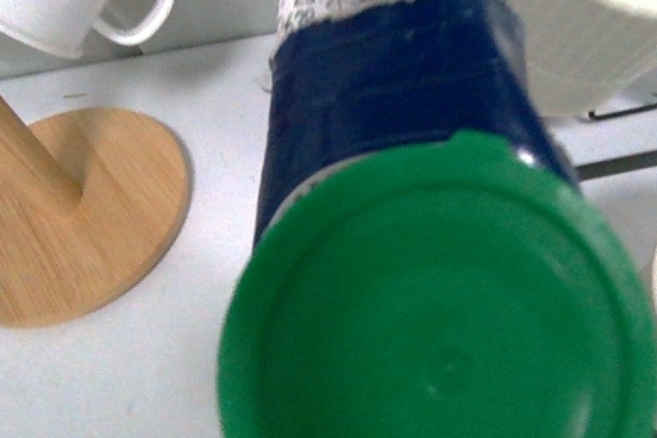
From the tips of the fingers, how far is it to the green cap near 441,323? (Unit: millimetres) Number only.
45
